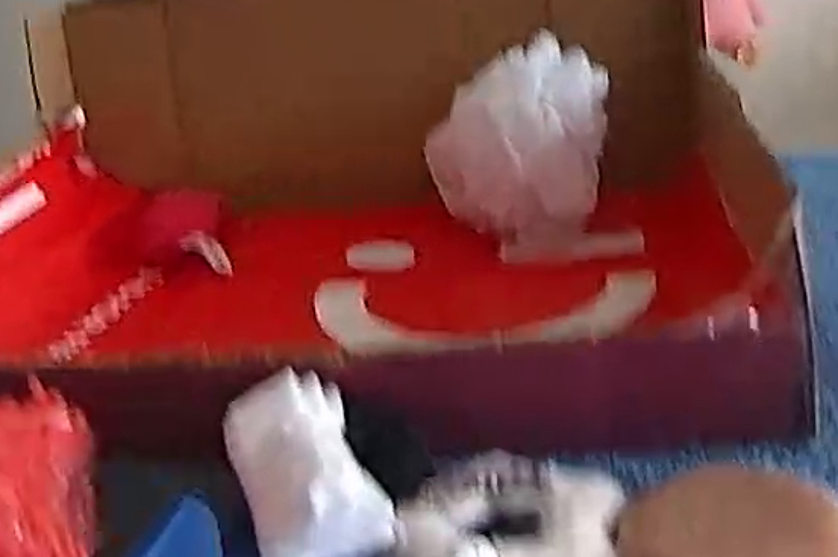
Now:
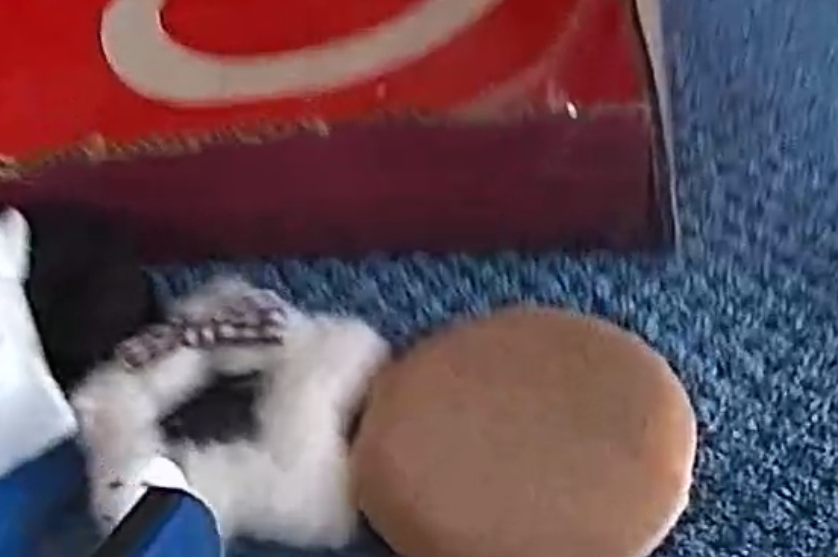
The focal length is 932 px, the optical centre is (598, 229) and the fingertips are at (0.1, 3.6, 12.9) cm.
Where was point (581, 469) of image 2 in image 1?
[781, 549]
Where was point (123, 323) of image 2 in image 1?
[418, 476]
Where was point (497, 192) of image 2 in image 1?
[693, 395]
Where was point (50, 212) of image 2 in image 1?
[361, 397]
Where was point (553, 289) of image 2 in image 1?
[734, 460]
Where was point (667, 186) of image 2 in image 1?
[813, 390]
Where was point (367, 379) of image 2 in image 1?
[617, 508]
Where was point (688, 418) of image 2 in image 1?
out of view
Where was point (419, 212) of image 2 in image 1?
[636, 411]
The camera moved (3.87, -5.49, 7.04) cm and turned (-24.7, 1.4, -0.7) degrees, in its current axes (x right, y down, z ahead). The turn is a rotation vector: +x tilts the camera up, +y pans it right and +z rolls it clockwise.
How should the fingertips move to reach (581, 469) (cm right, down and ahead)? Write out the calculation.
Same point in image 1: (781, 549)
Lens distortion: large, but it mostly cancels out here
Corrected for the turn = (781, 549) rotated by (24.7, -1.4, 0.7) degrees = (747, 137)
Parallax in y = 137 - 469 = -332 px
Pixels from centre = 137 - 229 = -92 px
Depth = (focal length · move down - pixels from centre · move ahead) / parallax = (932 · (-5.49) - (-92) · 7.04) / (-332) = (-5116.68 - (-647.68)) / (-332) = -4469 / (-332) = 13.5 cm
Right of the camera = (x - centre x) · depth / focal length = (581 - 598) · 13.5 / 932 = -0.2 cm
Down from the camera = (y - centre y) · depth / focal length = (469 - 229) · 13.5 / 932 = 3.5 cm
Offset = (right, down, depth) - fingertips = (-0.2, 3.5, 13.5) - (0.1, 3.6, 12.9) = (-0.3, -0.1, 0.6) cm
Between the fingers? maybe
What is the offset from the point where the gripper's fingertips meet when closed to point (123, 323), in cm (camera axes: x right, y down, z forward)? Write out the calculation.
Same point in image 1: (418, 476)
Lens distortion: too large to triangulate
Depth ≈ 15.9 cm
Right of the camera ≈ -9.0 cm
Down from the camera ≈ 1.8 cm
Offset = (right, down, depth) - fingertips = (-9.0, 1.8, 15.9) - (0.1, 3.6, 12.9) = (-9.1, -1.8, 3.0) cm
Between the fingers? no
